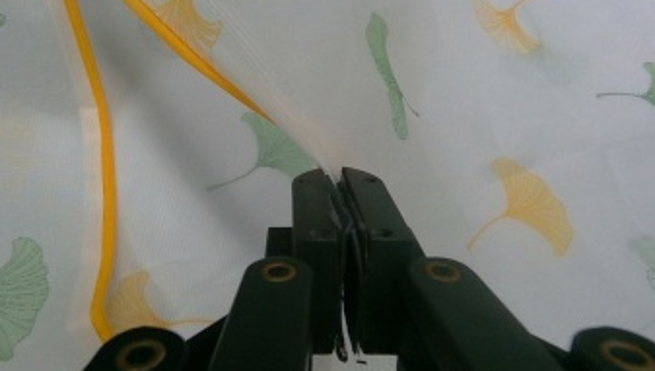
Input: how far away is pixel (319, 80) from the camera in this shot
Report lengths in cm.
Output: That's 24.1 centimeters.
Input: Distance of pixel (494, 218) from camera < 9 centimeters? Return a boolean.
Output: False
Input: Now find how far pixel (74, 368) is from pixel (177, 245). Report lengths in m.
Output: Somewhere around 0.067 meters.
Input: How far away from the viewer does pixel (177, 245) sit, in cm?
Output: It's 19.9 centimeters away.
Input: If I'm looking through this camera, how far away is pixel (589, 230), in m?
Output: I'd estimate 0.223 meters.
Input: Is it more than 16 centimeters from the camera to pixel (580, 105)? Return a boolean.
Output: True
